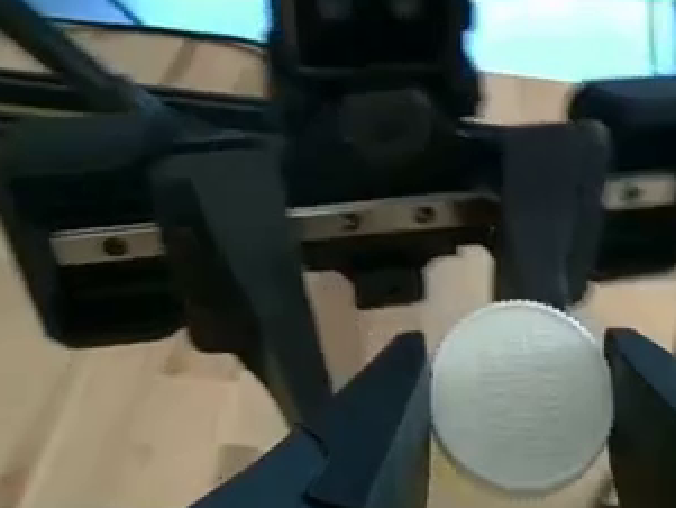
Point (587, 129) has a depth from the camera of 19.1 cm.
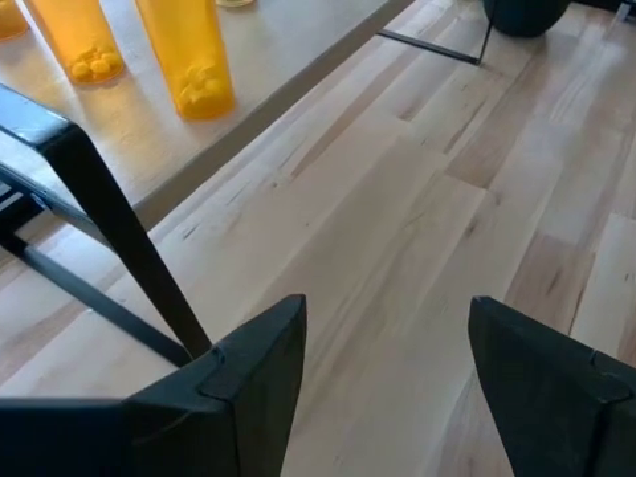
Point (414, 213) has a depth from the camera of 32.1 cm.
